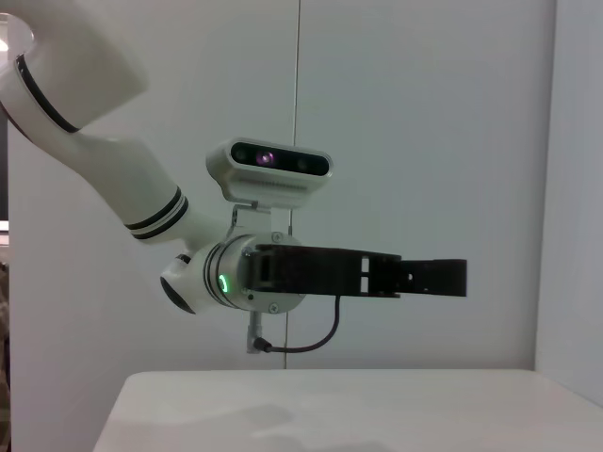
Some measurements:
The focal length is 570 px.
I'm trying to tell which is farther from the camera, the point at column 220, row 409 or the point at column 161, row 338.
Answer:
The point at column 161, row 338
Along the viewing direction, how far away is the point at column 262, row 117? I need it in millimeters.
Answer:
749 mm
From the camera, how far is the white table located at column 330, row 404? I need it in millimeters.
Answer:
654 mm
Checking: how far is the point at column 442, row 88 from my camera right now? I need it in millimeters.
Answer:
773 mm
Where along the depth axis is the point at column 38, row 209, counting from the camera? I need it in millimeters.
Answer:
731 mm
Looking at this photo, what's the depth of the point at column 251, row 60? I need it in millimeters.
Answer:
743 mm
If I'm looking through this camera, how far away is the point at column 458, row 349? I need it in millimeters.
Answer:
795 mm
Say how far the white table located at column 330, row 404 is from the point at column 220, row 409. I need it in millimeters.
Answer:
124 mm
